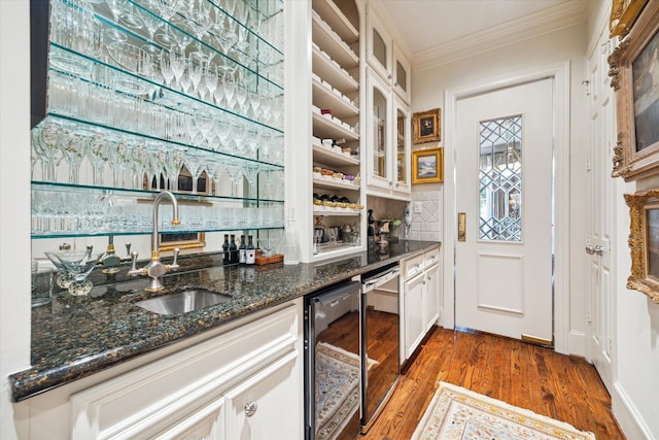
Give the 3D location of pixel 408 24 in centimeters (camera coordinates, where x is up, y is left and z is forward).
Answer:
(176, -71, 247)

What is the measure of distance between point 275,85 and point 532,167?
2.35 m

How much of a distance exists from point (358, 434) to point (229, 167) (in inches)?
60.4

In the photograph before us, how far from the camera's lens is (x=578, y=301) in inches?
90.5

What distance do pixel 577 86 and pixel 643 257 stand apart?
1840 mm

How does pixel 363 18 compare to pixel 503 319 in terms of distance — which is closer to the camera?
pixel 363 18

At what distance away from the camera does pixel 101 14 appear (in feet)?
3.35

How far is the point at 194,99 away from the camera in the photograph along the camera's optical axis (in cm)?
121

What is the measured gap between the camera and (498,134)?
2.64 m

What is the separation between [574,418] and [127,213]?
8.22 ft

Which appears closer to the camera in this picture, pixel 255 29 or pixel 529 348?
pixel 255 29

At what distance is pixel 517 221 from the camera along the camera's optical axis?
2.55 metres

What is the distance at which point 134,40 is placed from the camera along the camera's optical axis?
1.10 m

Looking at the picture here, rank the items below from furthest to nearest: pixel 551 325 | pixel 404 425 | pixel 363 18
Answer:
pixel 551 325
pixel 363 18
pixel 404 425

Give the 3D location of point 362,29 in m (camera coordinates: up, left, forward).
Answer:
(1.40, -0.25, 2.01)

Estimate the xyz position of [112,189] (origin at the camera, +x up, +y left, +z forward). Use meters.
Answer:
(0.11, 0.79, 1.00)

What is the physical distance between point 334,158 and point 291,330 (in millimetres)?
1215

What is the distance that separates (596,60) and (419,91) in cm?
141

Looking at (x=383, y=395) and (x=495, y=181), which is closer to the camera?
(x=383, y=395)

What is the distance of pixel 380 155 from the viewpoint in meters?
2.31

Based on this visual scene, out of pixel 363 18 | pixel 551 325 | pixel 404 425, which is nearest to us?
pixel 404 425

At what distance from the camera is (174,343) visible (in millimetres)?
664

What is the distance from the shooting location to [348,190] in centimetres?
209
